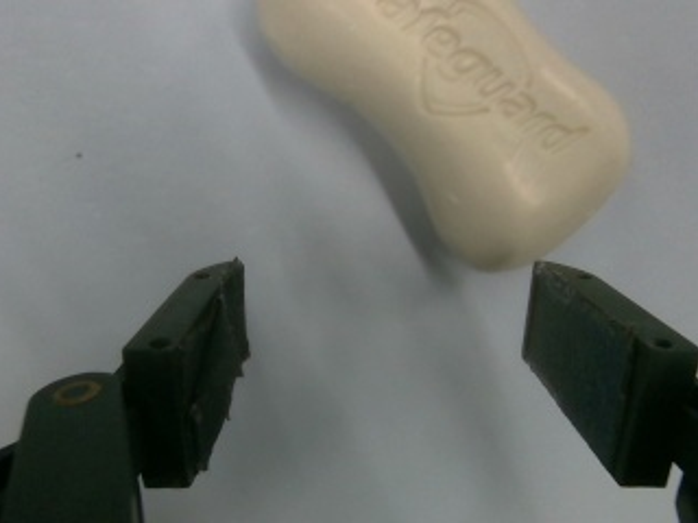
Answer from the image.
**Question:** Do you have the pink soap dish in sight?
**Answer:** no

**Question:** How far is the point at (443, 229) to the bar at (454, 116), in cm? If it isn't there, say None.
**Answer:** 2.8

